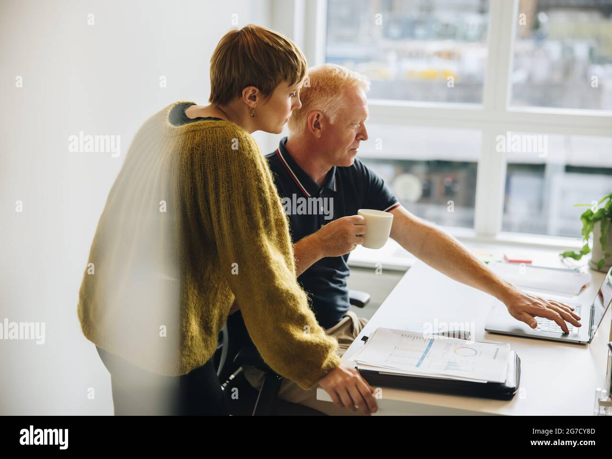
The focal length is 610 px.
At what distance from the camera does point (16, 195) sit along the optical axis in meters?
1.45

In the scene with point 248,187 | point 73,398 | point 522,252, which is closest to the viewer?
point 248,187

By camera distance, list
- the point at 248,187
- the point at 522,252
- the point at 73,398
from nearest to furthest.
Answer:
the point at 248,187, the point at 73,398, the point at 522,252

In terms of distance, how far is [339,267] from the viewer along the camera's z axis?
1889mm

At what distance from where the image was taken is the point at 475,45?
2.72 m

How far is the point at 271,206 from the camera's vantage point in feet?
3.63

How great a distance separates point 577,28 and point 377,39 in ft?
2.84

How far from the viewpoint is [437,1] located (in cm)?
275

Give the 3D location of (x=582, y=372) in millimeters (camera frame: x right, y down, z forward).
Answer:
(585, 304, 1289)

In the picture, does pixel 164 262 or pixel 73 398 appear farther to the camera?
pixel 73 398

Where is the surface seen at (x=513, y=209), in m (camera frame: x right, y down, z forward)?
(0.97, -0.09, 2.84)

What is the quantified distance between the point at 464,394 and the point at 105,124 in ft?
3.96

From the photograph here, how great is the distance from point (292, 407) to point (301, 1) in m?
1.98

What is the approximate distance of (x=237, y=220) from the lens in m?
1.07

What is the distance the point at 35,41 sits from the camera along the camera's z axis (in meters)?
1.46

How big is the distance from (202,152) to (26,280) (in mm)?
709

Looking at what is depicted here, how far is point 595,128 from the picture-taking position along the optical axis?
258cm

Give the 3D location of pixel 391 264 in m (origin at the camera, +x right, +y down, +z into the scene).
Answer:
(0.36, 0.15, 2.58)

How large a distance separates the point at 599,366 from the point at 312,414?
2.16 ft

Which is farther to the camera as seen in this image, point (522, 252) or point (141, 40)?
point (522, 252)

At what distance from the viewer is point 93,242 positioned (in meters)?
1.23

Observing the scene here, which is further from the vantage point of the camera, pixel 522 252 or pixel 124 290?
pixel 522 252

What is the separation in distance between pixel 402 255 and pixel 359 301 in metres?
0.70
